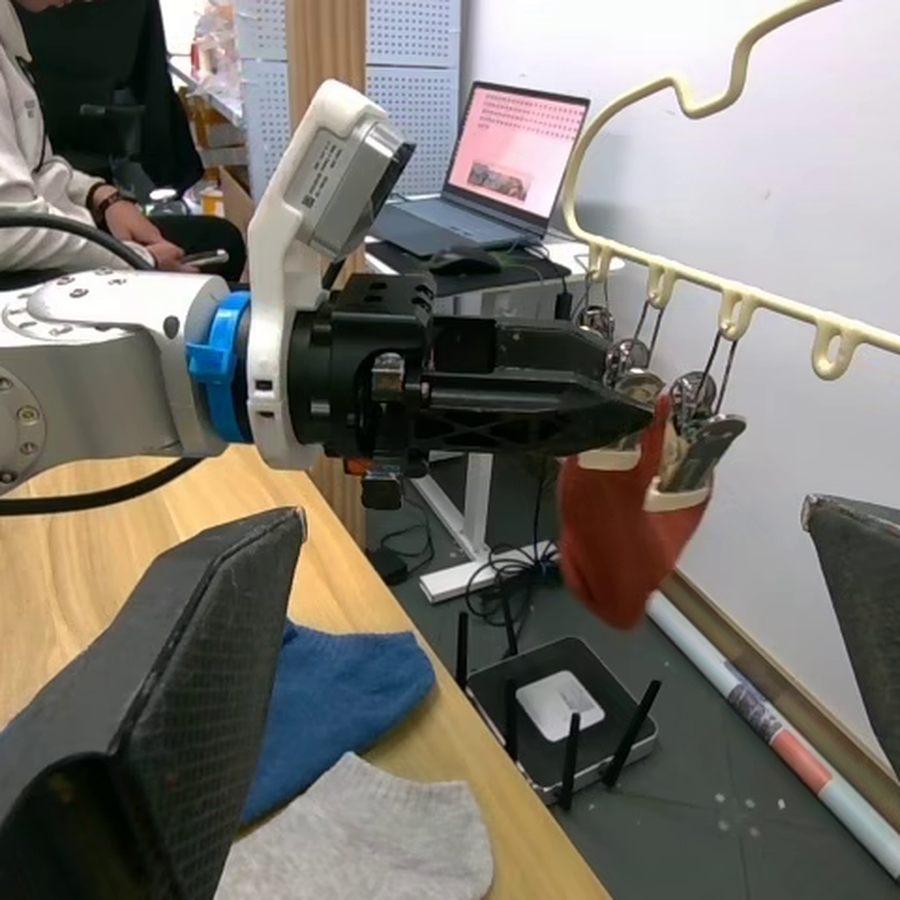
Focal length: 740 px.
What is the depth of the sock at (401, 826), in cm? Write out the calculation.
Physical size ≈ 10.1 cm
Endpoints: (261, 826), (484, 826)
Size in pixels = 484 - 261 = 223 px
Depth = focal length * physical size / size in pixels = 740 * 10.1 / 223 = 33.5 cm
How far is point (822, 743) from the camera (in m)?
1.152
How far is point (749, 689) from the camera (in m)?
1.232
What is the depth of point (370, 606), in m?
0.452
